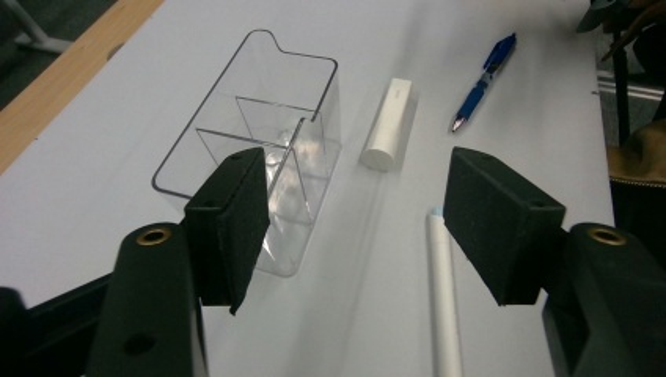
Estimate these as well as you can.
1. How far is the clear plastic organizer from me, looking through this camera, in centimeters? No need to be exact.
27 cm
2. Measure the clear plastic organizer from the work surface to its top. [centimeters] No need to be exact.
10 cm
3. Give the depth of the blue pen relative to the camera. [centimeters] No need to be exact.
33 cm
